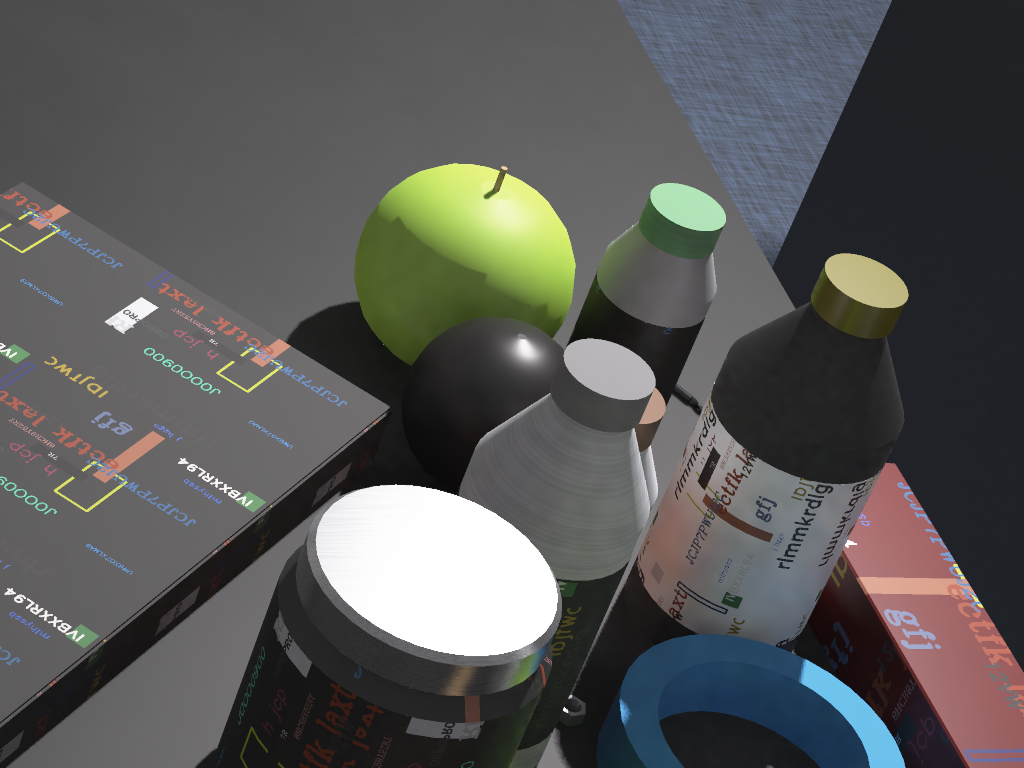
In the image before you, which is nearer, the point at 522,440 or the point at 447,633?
the point at 447,633

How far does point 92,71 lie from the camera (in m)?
1.302

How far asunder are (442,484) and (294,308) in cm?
11.6

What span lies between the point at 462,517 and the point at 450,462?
0.236 metres

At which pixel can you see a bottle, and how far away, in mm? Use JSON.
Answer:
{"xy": [776, 467], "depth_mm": 1063}

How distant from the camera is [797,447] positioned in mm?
1057

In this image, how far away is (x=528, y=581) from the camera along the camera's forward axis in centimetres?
87.1

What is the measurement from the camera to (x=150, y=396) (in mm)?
1095

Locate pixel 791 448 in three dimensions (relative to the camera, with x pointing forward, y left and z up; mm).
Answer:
(1058, -94, -22)

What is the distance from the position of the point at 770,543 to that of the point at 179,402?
0.692 ft

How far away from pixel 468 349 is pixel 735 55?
2084mm

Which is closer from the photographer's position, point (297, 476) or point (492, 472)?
point (492, 472)

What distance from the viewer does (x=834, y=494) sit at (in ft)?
3.510

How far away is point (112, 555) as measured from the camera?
1021 millimetres

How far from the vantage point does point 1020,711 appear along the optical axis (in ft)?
3.591

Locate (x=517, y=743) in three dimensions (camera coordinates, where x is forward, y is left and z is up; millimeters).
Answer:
(878, -2, -100)

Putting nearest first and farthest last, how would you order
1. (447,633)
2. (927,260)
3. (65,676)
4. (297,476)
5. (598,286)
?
(447,633) < (65,676) < (297,476) < (598,286) < (927,260)

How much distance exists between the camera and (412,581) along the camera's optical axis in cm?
85.4
